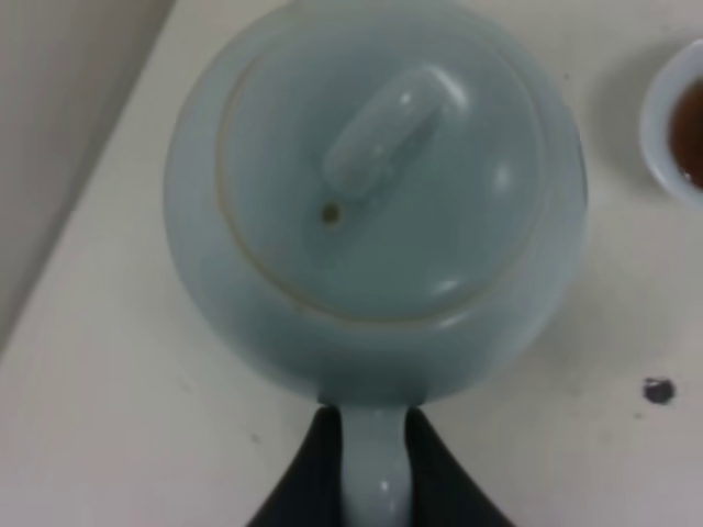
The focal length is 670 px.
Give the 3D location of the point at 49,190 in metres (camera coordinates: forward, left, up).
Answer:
(0.369, 0.165, 0.038)

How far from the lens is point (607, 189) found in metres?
0.245

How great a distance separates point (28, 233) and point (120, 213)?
0.064 m

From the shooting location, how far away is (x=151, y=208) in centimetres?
33.4

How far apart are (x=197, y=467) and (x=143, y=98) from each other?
0.612 feet

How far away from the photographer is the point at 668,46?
24.3 centimetres

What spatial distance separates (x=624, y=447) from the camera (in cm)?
23.1

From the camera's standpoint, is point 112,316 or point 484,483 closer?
point 484,483

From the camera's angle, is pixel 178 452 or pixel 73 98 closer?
pixel 178 452

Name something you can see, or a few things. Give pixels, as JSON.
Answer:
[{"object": "elongated knob", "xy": [394, 132]}, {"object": "blue porcelain teapot", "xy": [374, 198]}]

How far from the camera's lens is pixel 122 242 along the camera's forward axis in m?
0.338

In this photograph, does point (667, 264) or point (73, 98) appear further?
point (73, 98)

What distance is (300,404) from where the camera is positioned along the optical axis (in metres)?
0.284

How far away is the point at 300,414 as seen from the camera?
283 mm

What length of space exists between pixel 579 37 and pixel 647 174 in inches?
2.35

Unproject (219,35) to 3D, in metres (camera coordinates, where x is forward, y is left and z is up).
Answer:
(0.332, 0.065, 0.111)

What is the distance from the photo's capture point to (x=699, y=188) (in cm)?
20.5

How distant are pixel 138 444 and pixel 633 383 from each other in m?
0.217
